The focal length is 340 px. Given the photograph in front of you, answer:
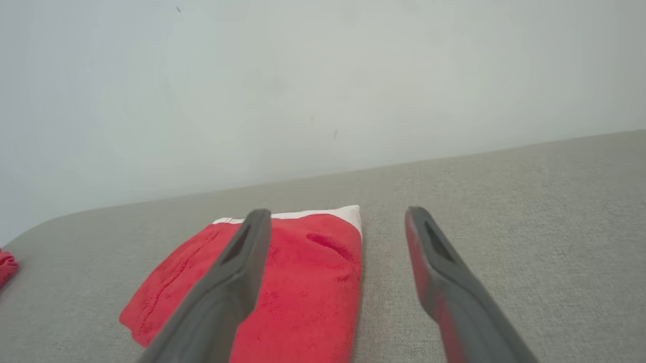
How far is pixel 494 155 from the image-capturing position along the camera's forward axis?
15.79 inches

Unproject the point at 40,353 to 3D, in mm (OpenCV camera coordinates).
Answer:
(-261, 159, 306)

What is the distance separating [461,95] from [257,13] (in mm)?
332

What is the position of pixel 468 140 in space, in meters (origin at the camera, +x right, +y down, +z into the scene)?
(0.243, -0.070, 0.546)

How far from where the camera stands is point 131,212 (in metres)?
0.53

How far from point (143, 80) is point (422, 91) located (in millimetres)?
475

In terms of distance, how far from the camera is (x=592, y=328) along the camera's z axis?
18.5cm

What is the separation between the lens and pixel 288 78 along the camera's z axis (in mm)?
560

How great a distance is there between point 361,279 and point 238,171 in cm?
45.3

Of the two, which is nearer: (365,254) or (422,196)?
(365,254)

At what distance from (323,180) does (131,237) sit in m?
0.26

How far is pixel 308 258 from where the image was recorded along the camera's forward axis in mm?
254

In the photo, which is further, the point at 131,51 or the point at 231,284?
the point at 131,51

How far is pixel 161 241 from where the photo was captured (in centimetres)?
41.5

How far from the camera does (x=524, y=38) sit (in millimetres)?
461

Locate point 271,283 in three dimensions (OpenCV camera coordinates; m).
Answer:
(-0.038, 0.074, 0.242)

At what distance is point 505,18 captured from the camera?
0.46 metres

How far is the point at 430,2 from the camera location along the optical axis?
467mm

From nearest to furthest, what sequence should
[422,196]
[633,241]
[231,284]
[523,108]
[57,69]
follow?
[231,284], [633,241], [422,196], [523,108], [57,69]

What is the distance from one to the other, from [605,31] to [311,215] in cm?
48.5

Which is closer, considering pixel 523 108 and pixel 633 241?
pixel 633 241

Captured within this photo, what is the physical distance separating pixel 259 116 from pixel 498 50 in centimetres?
39.2

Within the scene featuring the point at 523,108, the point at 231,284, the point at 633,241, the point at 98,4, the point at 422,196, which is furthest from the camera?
the point at 98,4
